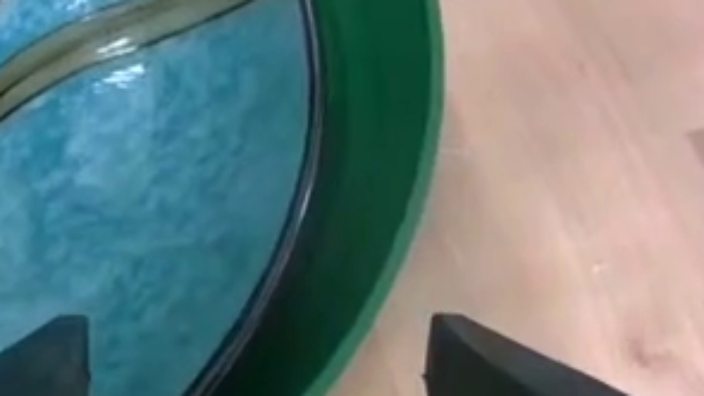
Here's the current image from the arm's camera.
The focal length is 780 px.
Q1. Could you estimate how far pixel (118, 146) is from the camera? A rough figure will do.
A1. 6 inches

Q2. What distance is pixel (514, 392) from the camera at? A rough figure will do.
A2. 3 inches

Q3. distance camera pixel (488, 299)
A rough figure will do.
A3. 7 inches

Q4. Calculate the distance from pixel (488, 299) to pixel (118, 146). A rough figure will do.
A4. 4 inches

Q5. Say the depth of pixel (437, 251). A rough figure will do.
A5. 7 inches

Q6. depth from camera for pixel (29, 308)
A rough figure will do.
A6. 6 inches

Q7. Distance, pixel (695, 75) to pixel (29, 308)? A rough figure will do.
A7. 7 inches

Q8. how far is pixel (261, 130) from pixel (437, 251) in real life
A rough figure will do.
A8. 2 inches

